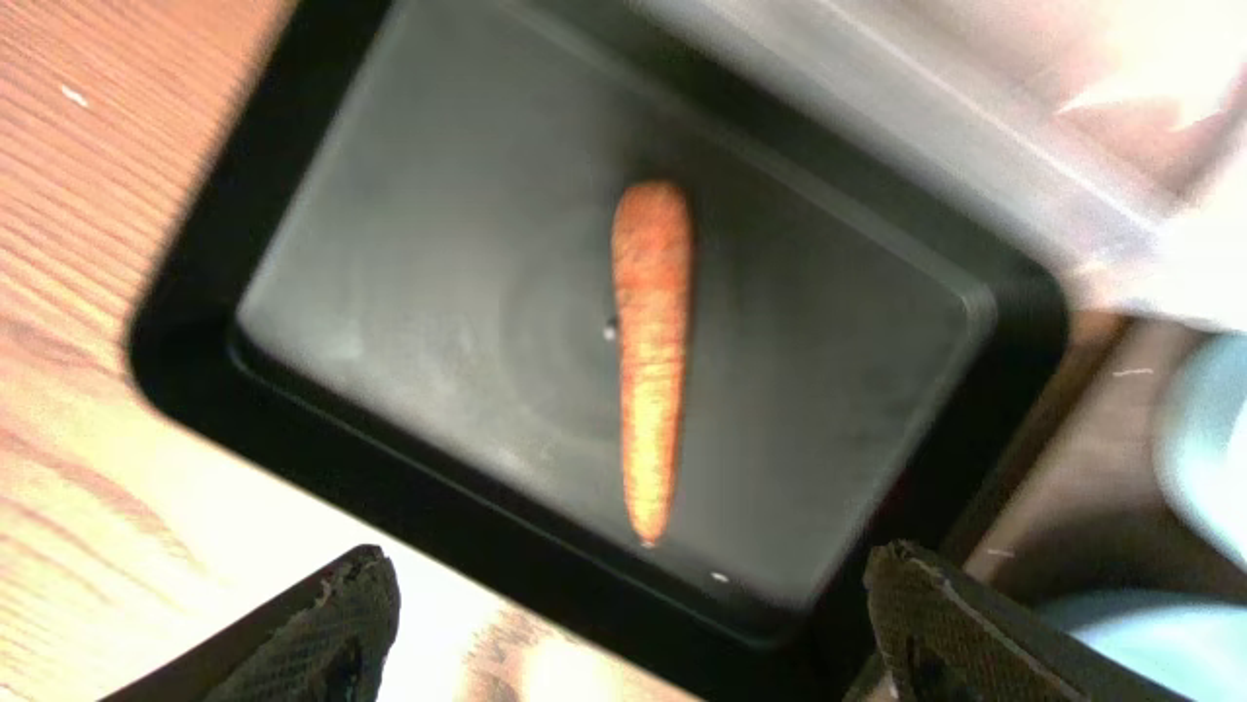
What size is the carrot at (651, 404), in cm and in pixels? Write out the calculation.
True size ≈ 13.1 cm
Edges: (651, 182), (651, 545)
Size in the image = 545 - 182 = 363 px
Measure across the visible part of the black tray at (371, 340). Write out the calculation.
True size ≈ 26.8 cm
Edges: (240, 125), (958, 509)
Size in the image = sqrt((958 - 240)^2 + (509 - 125)^2) = 814 px
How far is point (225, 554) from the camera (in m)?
0.246
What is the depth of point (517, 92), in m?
0.226
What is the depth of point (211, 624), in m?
0.250
